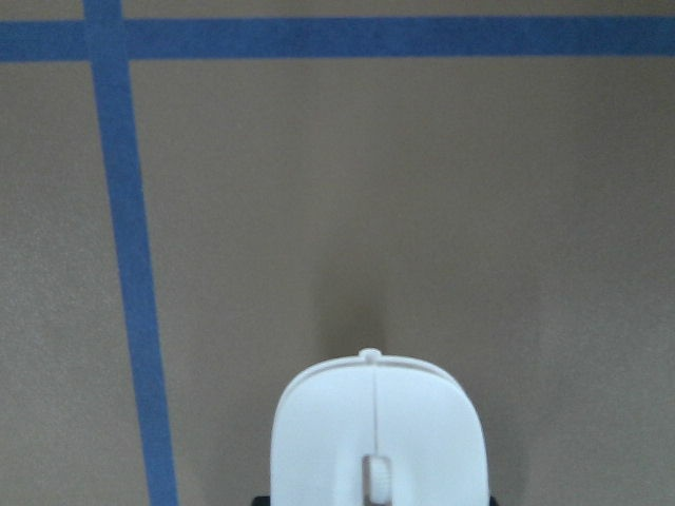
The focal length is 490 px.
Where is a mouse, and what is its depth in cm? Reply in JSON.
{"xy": [375, 429], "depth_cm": 12.9}
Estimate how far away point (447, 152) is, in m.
0.144
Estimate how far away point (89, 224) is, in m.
0.148
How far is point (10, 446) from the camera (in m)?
0.170
